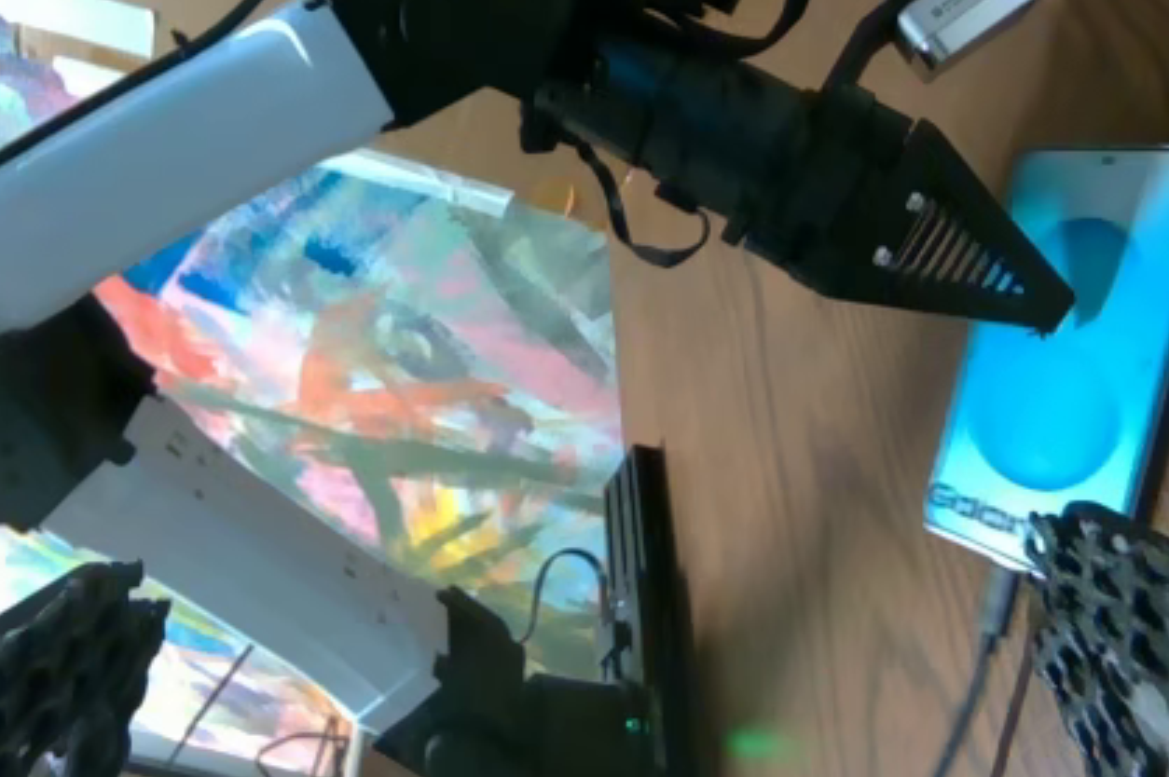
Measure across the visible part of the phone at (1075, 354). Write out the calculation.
True span ≈ 14.3 cm
Endpoints: (1018, 568), (1131, 150)
Span in pixels = √((1131 - 1018)² + (568 - 150)²) = 433 px
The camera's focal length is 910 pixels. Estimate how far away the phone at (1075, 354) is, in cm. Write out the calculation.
Distance from the camera = focal length · true span / span in pixels = 910 · 14.3 / 433 = 30.1 cm
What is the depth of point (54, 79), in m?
0.910
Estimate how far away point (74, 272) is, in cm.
32.7
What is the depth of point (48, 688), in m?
0.082
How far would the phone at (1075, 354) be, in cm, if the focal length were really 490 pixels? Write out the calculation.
Distance from the camera = focal length · true span / span in pixels = 490 · 14.3 / 433 = 16.2 cm
